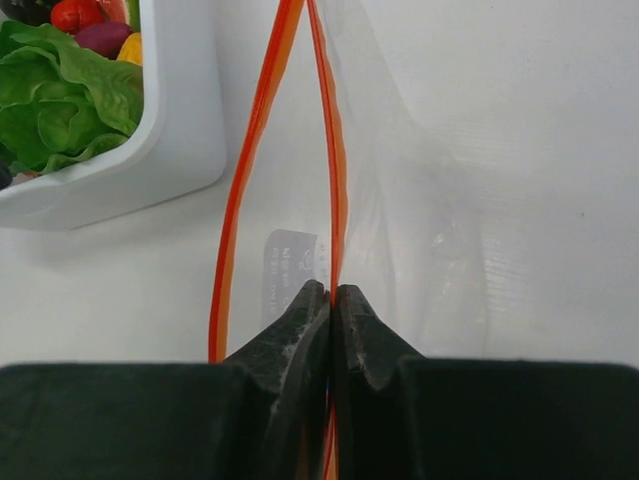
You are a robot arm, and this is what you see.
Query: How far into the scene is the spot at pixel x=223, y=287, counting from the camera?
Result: 0.451 metres
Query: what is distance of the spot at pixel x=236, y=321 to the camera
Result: 0.438 metres
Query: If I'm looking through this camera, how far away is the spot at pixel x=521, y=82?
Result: 0.375 metres
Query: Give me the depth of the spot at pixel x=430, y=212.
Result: 0.386 metres
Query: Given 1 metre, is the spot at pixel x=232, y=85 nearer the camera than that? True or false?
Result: true
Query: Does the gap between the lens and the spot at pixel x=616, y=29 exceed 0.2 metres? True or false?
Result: true
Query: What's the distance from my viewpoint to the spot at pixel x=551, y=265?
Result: 0.344 metres
